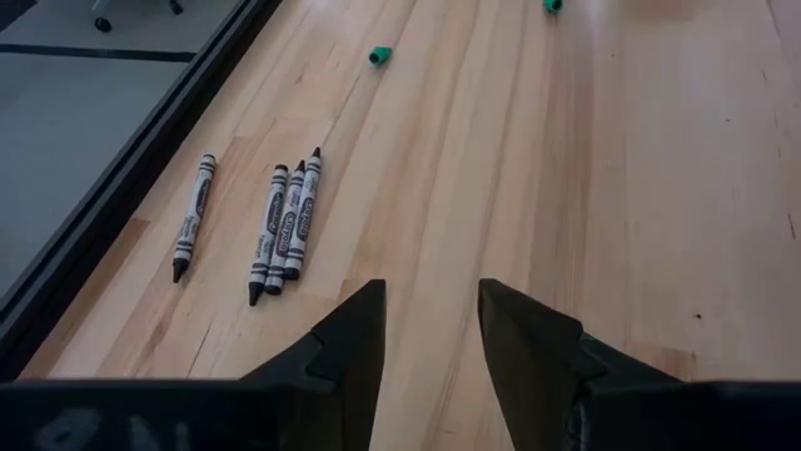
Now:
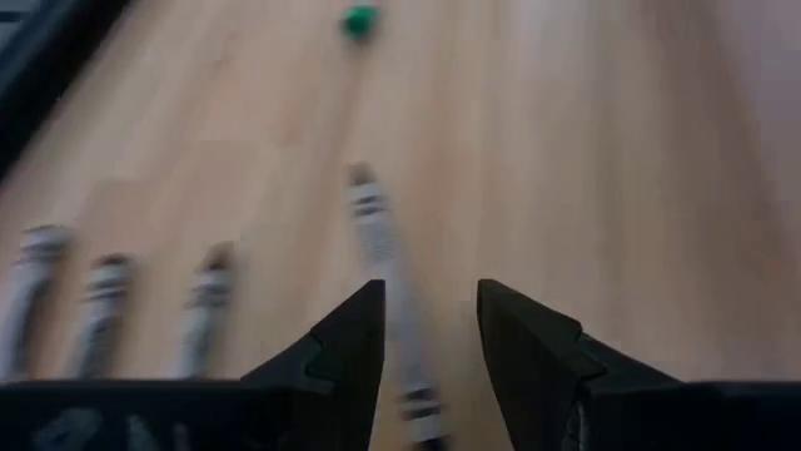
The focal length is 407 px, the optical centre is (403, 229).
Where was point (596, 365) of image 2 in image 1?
on the gripper
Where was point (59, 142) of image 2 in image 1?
[210, 119]
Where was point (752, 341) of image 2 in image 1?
[552, 213]
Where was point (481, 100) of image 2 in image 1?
[439, 101]
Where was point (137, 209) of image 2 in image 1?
[251, 151]
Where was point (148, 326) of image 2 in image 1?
[256, 201]
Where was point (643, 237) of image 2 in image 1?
[510, 167]
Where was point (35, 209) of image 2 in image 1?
[200, 150]
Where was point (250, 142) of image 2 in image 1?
[312, 120]
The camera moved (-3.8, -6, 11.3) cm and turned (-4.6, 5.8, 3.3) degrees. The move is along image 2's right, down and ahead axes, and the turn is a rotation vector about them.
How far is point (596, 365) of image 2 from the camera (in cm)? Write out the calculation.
Match in image 1: it moves with the camera, so can't triangulate
Depth by eye ≈ 6.2 cm
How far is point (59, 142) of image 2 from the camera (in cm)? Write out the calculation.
Match in image 1: (210, 119)
Lens distortion: small
With the camera's turn undone = (210, 119) rotated by (4.6, -5.8, -3.3) degrees = (143, 89)
Shift in x = 143 - 59 = 84 px
Pixels from centre = 143 - 403 = -260 px
Depth = (focal length · move right - pixels from centre · move ahead) / shift = (407 · (-3.8) - (-260) · 11.3) / 84 = (-1546.6 - (-2938)) / 84 = 1391.4 / 84 = 16.6 cm
